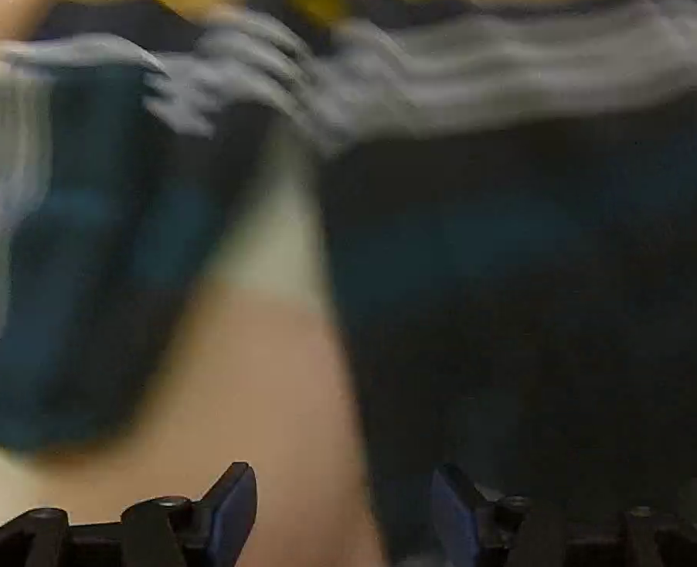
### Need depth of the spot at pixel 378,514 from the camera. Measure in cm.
The camera is separated from the spot at pixel 378,514 by 19.3 cm.

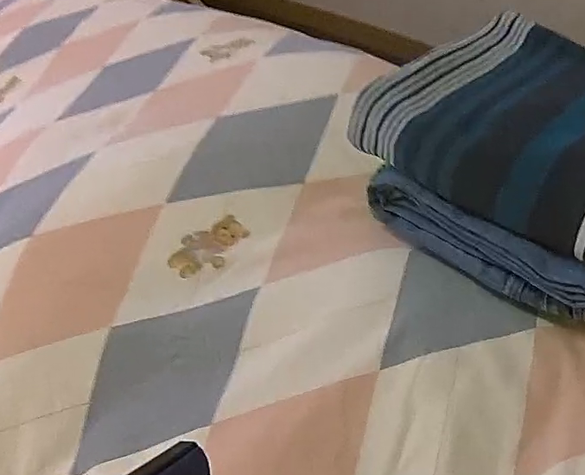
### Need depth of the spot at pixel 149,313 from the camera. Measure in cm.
The camera is separated from the spot at pixel 149,313 by 56.4 cm.

